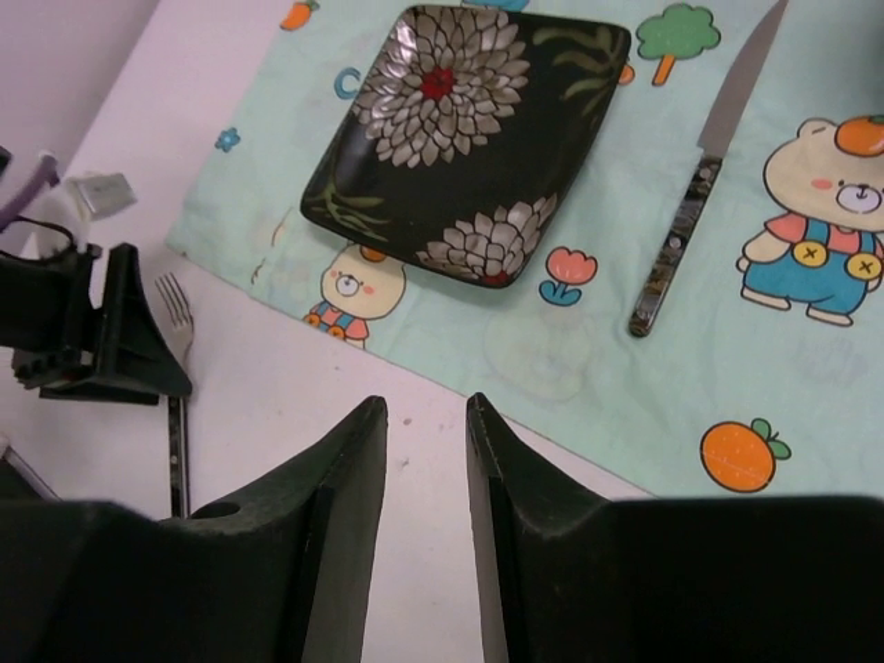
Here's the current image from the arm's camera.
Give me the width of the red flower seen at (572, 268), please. 3.0 cm
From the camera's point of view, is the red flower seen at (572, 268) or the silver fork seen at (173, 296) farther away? the silver fork
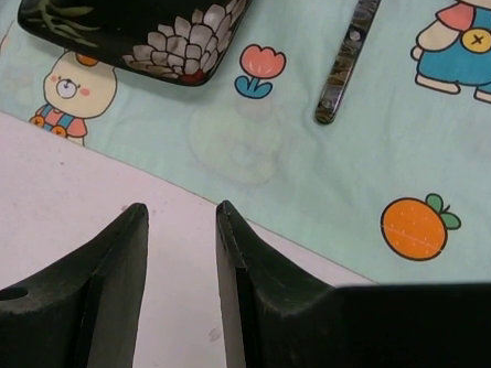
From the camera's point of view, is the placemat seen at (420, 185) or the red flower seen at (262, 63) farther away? the red flower
